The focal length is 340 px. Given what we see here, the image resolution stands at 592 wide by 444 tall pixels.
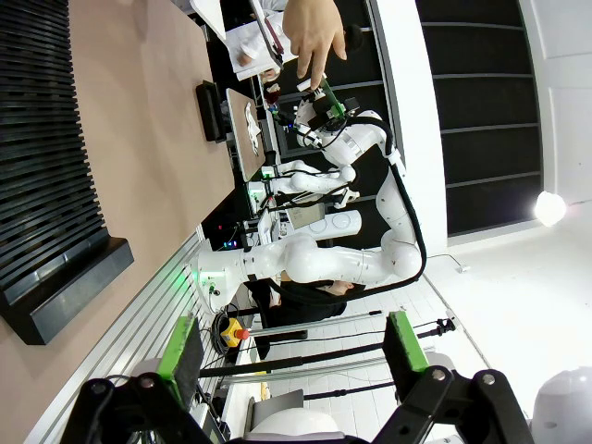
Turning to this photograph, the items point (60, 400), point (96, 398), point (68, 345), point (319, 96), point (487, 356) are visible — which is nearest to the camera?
point (96, 398)

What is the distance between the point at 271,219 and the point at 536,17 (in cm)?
531.6

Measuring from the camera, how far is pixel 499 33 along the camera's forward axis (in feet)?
13.171

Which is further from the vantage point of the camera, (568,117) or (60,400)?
(568,117)

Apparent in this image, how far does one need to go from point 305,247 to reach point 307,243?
0.022 metres

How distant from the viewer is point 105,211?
1.274 ft

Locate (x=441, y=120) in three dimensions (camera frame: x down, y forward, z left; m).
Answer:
(-1.628, 4.633, -2.235)

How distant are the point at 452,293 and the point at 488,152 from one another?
2.496 m

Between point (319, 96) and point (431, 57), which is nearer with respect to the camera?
point (319, 96)

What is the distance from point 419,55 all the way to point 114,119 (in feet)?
15.675

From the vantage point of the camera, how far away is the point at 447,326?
2.433 feet

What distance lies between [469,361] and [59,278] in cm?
345.3

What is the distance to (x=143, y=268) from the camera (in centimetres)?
46.7

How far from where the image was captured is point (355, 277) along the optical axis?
3.286 feet

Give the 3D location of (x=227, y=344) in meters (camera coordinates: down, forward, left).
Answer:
(0.412, 1.111, 0.241)

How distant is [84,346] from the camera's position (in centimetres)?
29.6

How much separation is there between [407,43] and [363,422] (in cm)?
463.8

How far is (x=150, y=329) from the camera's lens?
2.304ft

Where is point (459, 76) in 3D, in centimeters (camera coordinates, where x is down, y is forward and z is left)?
(-230.3, 434.7, -249.9)

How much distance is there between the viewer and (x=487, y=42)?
4.092 meters

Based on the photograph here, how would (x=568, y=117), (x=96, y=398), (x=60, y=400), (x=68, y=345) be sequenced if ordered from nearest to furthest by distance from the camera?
(x=96, y=398)
(x=68, y=345)
(x=60, y=400)
(x=568, y=117)

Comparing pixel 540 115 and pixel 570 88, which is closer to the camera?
pixel 570 88

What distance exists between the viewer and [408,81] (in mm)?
4244
